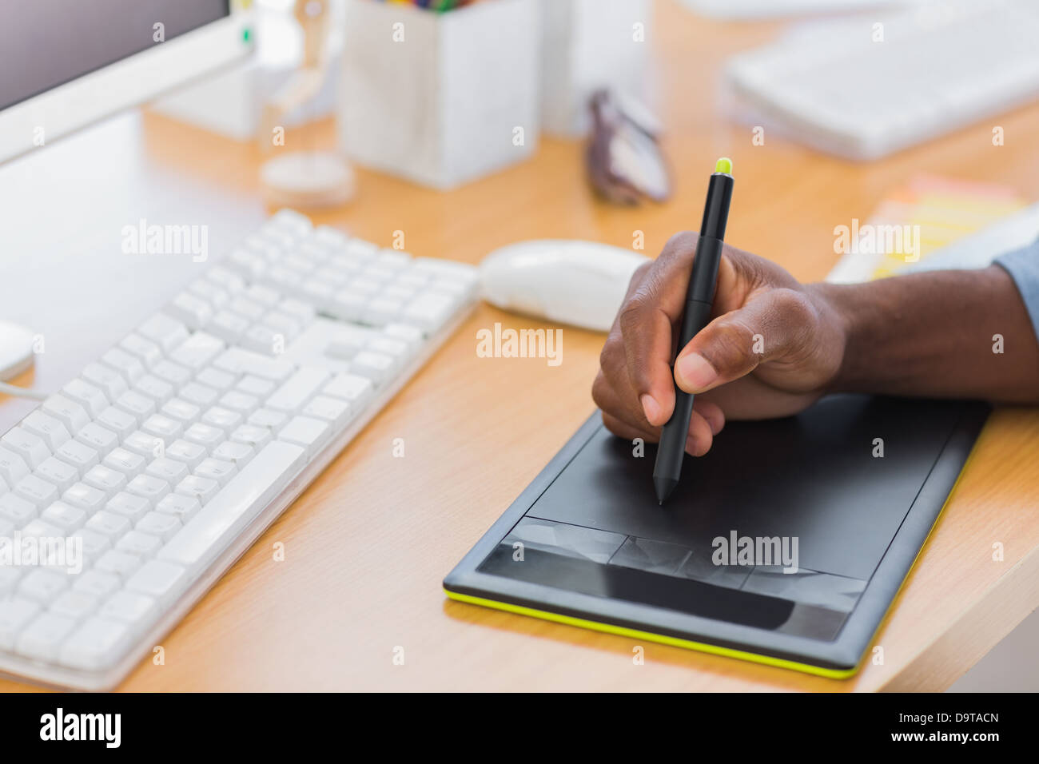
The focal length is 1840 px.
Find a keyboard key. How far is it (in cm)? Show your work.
Pixel: (234, 507)
Edge pixels: (170, 562), (297, 447)
Span in pixels = √((297 - 170)² + (562 - 447)²) = 171 px
Actual span ≈ 7.3 cm
Depth = focal length · actual span / span in pixels = 1840 · 7.3 / 171 = 78.5 cm
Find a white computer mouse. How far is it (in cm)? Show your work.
Pixel: (559, 280)
Edge pixels: (480, 276), (627, 283)
Span in pixels = √((627 - 480)² + (283 - 276)²) = 147 px
Actual span ≈ 7.8 cm
Depth = focal length · actual span / span in pixels = 1840 · 7.8 / 147 = 97.6 cm
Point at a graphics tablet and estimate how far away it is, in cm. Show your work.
Pixel: (734, 532)
Edge pixels: (443, 586), (951, 491)
Span in pixels = √((951 - 443)² + (586 - 491)²) = 517 px
Actual span ≈ 21.9 cm
Depth = focal length · actual span / span in pixels = 1840 · 21.9 / 517 = 77.9 cm
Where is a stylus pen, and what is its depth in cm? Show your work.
Pixel: (693, 322)
Edge pixels: (662, 503), (724, 157)
Span in pixels = √((724 - 662)² + (503 - 157)²) = 352 px
Actual span ≈ 15.5 cm
Depth = focal length · actual span / span in pixels = 1840 · 15.5 / 352 = 81.0 cm
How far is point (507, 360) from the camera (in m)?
0.939
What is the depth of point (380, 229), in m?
1.075
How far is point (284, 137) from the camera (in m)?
1.199
